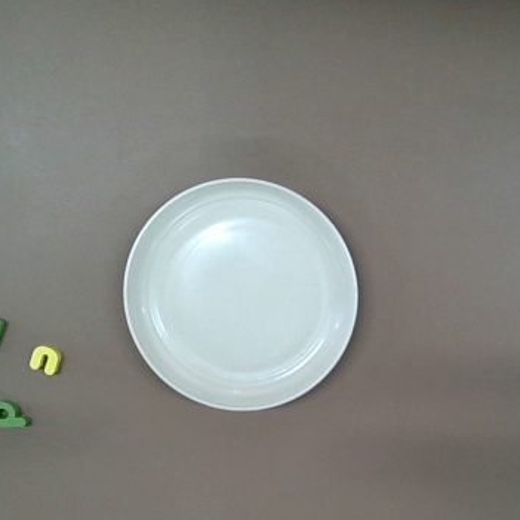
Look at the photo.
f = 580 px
i wonder if the beige plate near (240, 295) is wider than 0.35 meters
True or false?
=> False.
how far away is the beige plate near (240, 295) from the camera in this shot
[meters] No need to be exact.
=> Roughly 0.51 meters.
